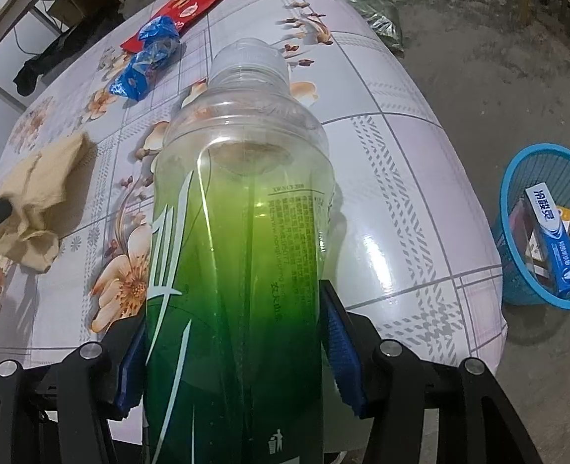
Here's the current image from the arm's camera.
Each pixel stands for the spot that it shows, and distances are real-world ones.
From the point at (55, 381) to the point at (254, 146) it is 9.1 centimeters.
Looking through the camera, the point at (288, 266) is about 8.9 centimeters away.
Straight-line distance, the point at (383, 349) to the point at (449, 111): 76.1 centimeters.
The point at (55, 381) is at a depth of 5.7 centimeters.
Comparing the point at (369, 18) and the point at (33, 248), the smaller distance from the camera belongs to the point at (33, 248).
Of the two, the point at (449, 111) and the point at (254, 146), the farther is the point at (449, 111).
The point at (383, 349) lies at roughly 7.7 centimeters from the camera.
